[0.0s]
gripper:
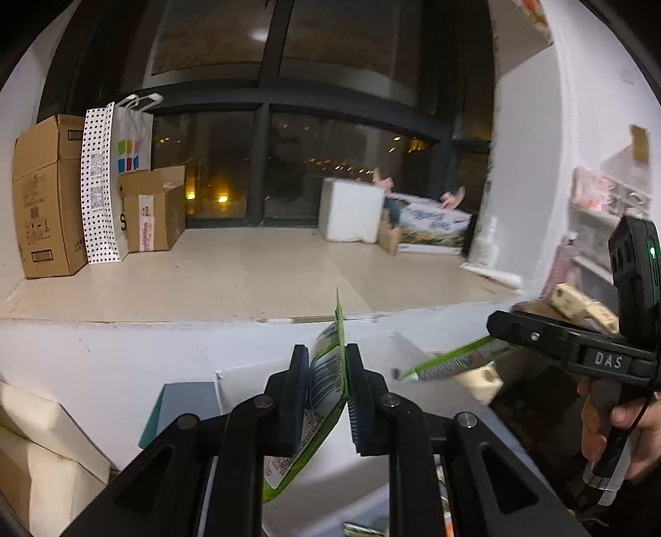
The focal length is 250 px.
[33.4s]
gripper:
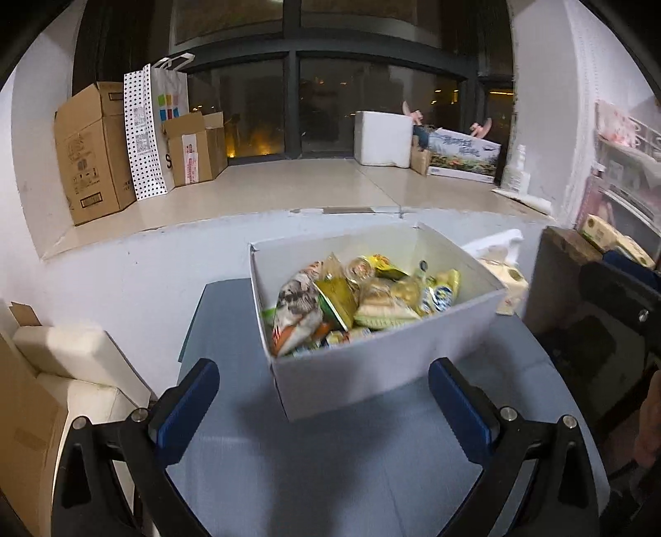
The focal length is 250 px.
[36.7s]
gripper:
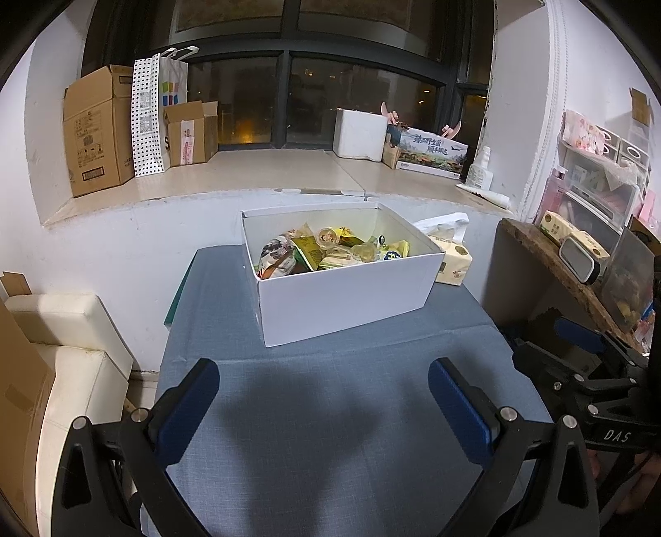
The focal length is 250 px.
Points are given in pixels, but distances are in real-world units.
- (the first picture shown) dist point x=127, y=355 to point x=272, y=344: 26.0 cm.
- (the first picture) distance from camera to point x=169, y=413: 31.3 cm.
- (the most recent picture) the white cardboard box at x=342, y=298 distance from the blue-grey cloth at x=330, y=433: 17.3 cm.
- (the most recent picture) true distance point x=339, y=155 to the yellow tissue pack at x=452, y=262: 57.6 cm.
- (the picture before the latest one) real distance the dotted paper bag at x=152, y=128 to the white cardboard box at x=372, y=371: 73.3 cm.
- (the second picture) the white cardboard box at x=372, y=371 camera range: 23.9 cm.
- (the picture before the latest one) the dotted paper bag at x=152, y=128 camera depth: 44.9 cm.
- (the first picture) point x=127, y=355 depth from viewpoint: 32.0 cm.
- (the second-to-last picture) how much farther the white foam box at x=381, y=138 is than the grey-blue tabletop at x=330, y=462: 45.3 cm.
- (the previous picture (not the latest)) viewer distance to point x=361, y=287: 33.3 cm.
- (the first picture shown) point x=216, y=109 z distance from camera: 61.8 cm.
